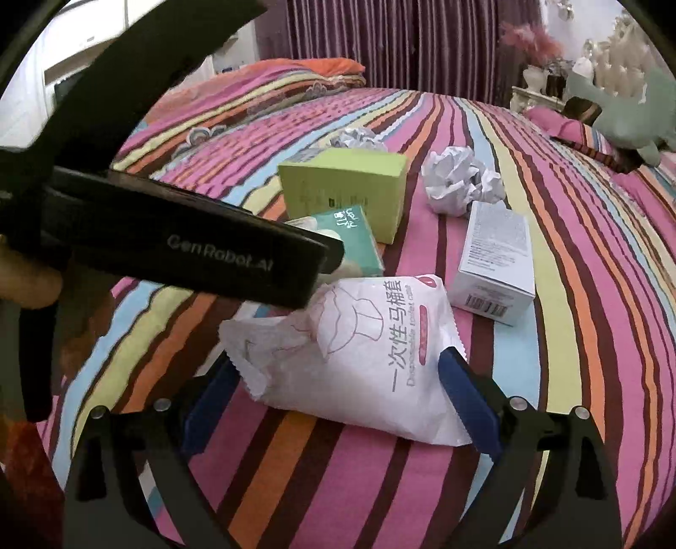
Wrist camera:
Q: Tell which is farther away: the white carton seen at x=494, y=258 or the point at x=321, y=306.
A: Looks like the white carton seen at x=494, y=258.
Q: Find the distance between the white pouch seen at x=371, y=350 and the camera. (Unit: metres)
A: I'd say 0.095 metres.
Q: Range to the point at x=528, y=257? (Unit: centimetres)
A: Looks like 12.8 centimetres.
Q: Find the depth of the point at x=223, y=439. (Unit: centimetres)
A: Depth: 10.1 centimetres.
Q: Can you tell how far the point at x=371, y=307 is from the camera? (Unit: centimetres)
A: Estimated at 10.3 centimetres.
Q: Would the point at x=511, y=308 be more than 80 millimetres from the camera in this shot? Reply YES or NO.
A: YES
